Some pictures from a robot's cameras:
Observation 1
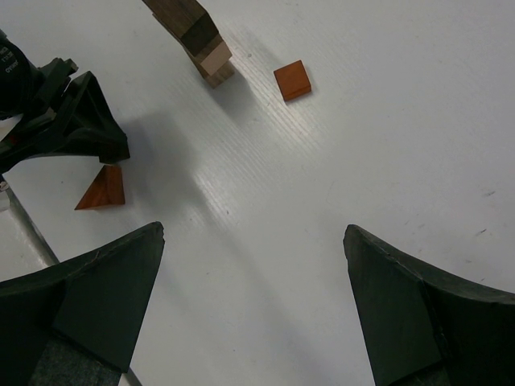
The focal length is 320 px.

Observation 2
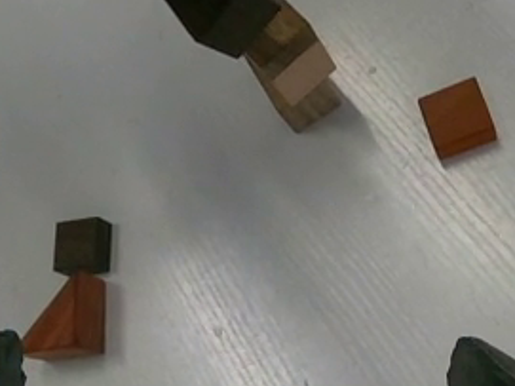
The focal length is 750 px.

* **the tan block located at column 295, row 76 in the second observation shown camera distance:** 36 cm
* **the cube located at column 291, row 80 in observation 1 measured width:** 3 cm
